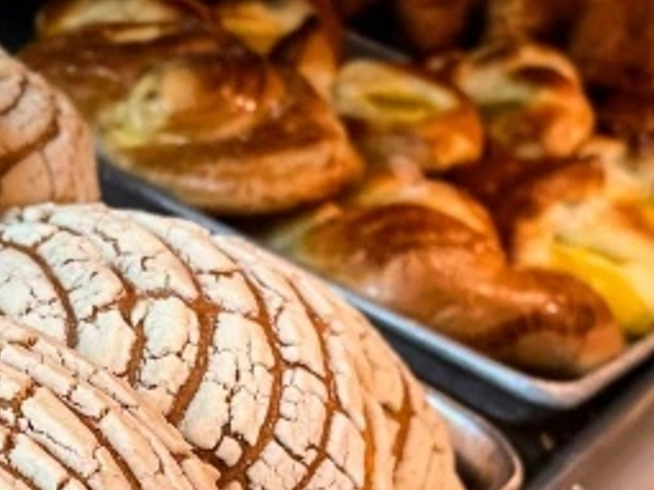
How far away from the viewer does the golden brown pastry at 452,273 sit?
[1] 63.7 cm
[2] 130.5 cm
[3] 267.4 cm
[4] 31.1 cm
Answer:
1
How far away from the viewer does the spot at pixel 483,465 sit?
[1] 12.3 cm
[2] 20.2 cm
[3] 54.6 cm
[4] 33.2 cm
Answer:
3
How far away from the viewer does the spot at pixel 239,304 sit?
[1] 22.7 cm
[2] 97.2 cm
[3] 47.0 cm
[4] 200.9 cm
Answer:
3
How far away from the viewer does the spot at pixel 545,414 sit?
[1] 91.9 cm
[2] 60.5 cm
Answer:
2
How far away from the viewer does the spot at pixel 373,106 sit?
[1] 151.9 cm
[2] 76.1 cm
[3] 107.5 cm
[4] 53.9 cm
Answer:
2
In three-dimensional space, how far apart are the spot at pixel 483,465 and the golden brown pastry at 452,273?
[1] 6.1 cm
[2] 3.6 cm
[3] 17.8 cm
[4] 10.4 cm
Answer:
4
